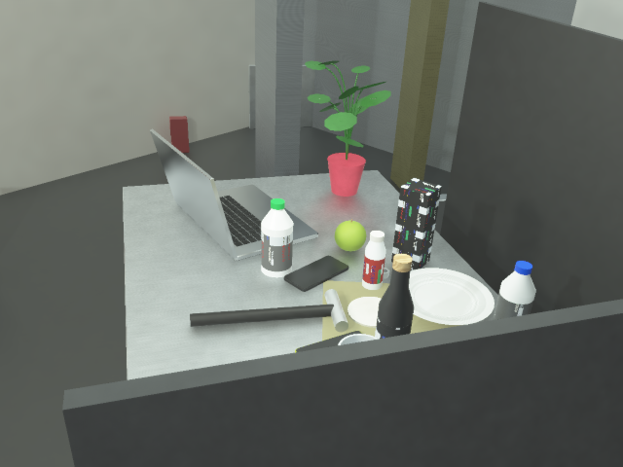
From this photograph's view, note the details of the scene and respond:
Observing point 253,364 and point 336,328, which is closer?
point 253,364

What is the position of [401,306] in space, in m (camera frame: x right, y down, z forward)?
(0.147, 0.120, 0.951)

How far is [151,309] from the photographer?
117.5 centimetres

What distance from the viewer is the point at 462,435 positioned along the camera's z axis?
0.565 metres

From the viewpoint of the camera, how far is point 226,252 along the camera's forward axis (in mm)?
1377

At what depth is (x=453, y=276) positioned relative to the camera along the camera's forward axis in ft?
4.276

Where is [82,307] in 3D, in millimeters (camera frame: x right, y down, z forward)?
(-885, 288, 2319)

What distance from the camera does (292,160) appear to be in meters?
2.608

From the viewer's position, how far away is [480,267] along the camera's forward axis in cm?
184.7

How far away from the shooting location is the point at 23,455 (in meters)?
1.700

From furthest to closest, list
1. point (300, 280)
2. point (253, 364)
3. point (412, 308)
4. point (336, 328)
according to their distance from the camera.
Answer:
1. point (300, 280)
2. point (336, 328)
3. point (412, 308)
4. point (253, 364)

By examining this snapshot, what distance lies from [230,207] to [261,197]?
10.4cm

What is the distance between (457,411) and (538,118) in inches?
45.61

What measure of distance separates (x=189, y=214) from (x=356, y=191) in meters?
0.485

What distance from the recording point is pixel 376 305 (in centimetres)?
120.7

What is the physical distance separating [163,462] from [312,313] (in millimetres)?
696

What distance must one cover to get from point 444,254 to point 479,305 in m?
0.231

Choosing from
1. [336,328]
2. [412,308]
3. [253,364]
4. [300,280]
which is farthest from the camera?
[300,280]

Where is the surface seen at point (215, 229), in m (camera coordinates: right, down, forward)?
(-0.220, -0.010, 1.364)

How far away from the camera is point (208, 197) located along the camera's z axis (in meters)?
1.291

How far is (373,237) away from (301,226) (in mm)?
314

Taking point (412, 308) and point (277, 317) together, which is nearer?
point (412, 308)
